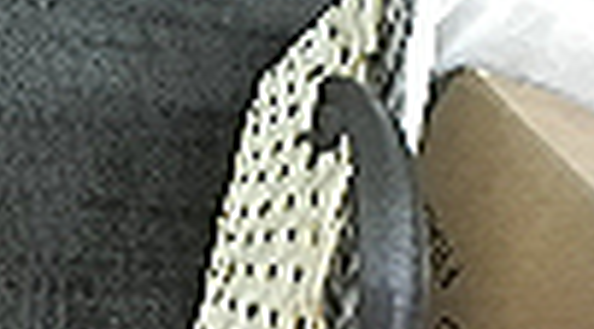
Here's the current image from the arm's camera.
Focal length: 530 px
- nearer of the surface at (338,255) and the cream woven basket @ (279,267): The surface at (338,255).
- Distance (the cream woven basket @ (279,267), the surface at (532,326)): 9 cm.
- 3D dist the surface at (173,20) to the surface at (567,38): 22 cm.
